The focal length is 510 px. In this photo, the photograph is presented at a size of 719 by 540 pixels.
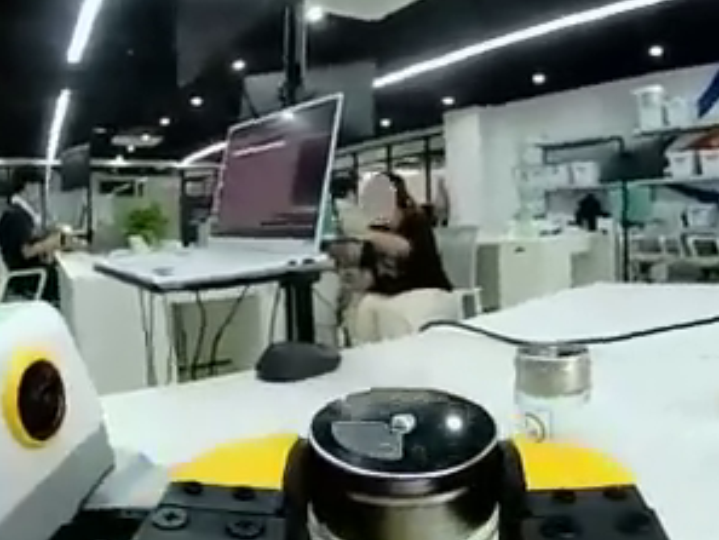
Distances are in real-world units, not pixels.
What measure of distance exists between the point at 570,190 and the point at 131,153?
16.970 feet

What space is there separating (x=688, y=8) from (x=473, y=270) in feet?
11.907

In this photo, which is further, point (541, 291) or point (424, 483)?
point (541, 291)

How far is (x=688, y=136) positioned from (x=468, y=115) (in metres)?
2.542

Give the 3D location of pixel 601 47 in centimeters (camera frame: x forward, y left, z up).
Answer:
(463.8, -257.0, 234.4)

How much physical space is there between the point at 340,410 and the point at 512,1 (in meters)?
4.519

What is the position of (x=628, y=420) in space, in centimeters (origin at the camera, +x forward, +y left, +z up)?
(35.7, -21.0, -12.6)

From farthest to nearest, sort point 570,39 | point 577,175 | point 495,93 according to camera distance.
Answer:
point 495,93 > point 577,175 > point 570,39

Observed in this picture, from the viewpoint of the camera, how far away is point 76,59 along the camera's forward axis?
427.3 centimetres

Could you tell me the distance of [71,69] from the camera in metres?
4.571

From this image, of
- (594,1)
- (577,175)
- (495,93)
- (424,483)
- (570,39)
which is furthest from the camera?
(495,93)

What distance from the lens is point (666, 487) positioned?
24.6cm

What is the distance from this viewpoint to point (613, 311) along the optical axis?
0.780 metres

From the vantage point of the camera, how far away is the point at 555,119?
534.5 cm

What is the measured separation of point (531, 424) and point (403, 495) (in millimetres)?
197

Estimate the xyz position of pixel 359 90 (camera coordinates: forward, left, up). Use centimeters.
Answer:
(195.7, 0.7, 71.3)

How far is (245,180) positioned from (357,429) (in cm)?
81.8

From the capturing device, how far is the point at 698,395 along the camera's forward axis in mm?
370

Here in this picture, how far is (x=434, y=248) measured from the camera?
2.403m

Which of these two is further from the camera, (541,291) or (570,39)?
(570,39)

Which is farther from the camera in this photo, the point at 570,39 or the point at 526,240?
the point at 570,39

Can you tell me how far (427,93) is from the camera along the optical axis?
5646mm

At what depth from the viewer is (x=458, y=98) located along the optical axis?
5.824 m
